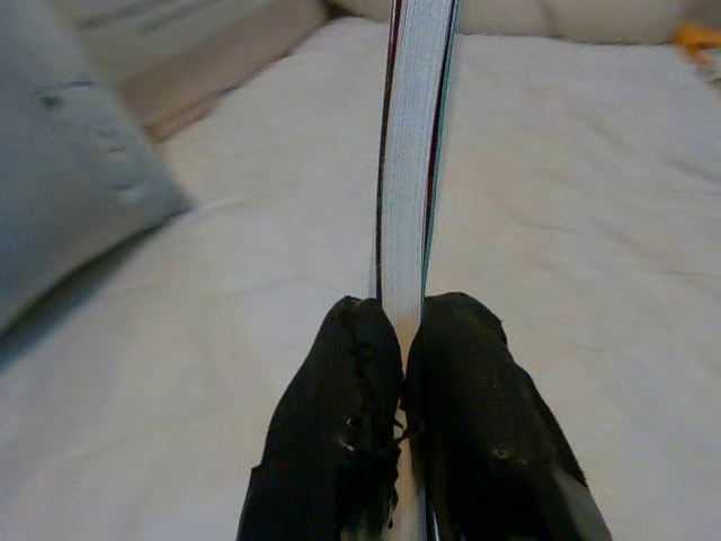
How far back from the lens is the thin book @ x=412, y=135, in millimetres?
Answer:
~88 millimetres
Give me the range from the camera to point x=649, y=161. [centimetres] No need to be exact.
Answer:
~53 centimetres
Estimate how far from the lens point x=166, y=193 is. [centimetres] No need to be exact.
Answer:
~39 centimetres
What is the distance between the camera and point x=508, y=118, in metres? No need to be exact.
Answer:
~0.61 metres
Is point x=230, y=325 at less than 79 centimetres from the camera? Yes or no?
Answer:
Yes
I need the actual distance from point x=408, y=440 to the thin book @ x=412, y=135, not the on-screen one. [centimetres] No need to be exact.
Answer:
~6 centimetres
